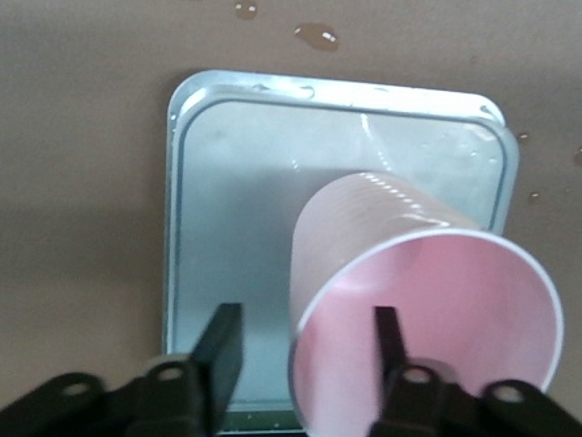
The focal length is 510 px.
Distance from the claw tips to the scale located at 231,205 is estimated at 0.067 m.
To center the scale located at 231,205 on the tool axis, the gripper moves 0.032 m to the left and 0.040 m up.
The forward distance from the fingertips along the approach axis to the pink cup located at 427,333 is 0.037 m.
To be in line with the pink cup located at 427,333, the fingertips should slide 0.045 m to the right.
